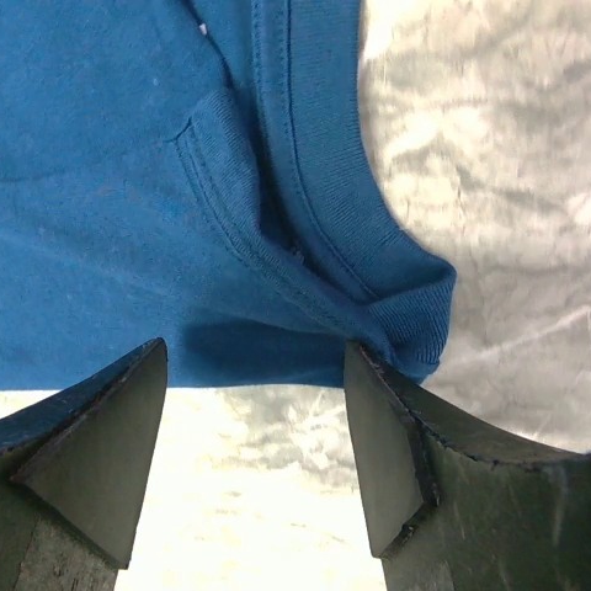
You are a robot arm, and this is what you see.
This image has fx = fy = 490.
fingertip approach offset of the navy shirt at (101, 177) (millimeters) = 38
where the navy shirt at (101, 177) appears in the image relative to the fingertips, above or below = above
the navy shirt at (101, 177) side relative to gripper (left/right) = left
